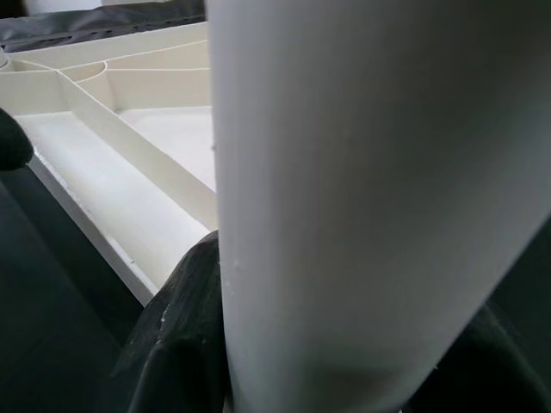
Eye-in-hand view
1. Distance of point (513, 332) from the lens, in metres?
0.059 m
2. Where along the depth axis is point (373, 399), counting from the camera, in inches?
2.3 in
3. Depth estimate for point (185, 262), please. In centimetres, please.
6.8 cm
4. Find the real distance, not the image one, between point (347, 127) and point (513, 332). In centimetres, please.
4.7 cm
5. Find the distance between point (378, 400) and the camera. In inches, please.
2.3 in
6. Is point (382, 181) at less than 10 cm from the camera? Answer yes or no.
Yes
